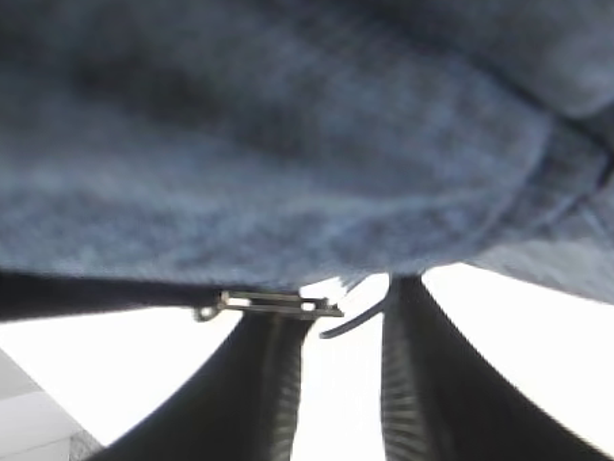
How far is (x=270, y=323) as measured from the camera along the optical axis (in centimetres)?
9.8

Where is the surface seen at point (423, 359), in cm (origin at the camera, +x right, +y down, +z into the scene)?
(1.5, 1.7, 8.7)

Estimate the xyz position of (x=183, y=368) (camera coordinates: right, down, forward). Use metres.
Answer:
(-0.039, 0.043, 0.220)

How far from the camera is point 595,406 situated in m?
0.14

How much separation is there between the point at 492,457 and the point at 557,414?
0.308 ft

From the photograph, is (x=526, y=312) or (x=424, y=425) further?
(x=526, y=312)

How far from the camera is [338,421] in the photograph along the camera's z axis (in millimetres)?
186

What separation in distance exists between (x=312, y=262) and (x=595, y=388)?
0.276ft

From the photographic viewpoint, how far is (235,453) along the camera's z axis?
0.07 metres

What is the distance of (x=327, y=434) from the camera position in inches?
7.40

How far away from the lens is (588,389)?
14.6 centimetres

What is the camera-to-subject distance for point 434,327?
0.10 metres

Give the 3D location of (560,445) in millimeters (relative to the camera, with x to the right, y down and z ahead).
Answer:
(26, 22, 69)

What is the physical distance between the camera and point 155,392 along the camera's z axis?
228 millimetres

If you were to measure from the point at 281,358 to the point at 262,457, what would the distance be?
0.02 metres

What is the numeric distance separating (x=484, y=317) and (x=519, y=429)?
9.1cm

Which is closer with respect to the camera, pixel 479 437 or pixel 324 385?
pixel 479 437

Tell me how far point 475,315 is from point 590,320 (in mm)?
27

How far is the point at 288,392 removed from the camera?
94mm
